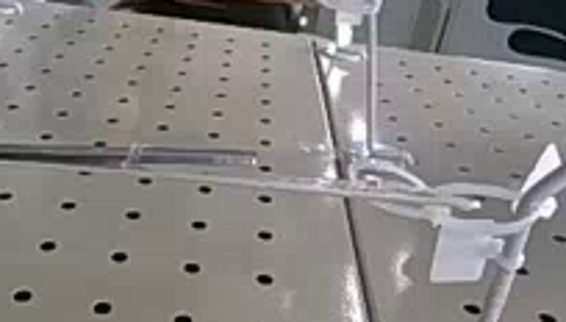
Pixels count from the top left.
Please estimate how far point column 209, row 265 lies from point column 270, row 34. [cm] Tell me briefly.
Best guess: 30.9 centimetres.
i need the depth for point column 428, row 4
[cm] Answer in a sentence.
I'd estimate 381.4 centimetres.
Point column 392, row 98 or point column 209, row 265, farther from camera? Answer in a sentence.
Point column 392, row 98 is deeper.
distance camera point column 270, row 34
[cm] Answer in a sentence.
Its depth is about 51.2 centimetres.
Estimate, in the real 3D scene, the distance from point column 559, row 251 to point column 162, row 312. [cm] Tell me briefly.
About 18.7 centimetres apart.
Compute the depth of point column 162, row 312 in camera coordinates. [cm] Answer in a sentence.
It's about 21.4 centimetres away.
